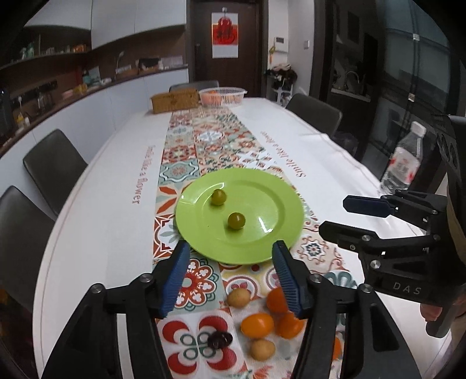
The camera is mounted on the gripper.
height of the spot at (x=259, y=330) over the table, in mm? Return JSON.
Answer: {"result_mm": 23}
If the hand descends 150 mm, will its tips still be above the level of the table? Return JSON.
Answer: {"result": false}
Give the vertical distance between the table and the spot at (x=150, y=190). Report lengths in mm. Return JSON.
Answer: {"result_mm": 0}
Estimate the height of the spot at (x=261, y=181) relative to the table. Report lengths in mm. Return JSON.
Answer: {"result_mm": 16}
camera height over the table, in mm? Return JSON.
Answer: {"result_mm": 235}
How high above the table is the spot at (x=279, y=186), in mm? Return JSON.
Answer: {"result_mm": 18}
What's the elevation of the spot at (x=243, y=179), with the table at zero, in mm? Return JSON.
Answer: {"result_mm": 15}
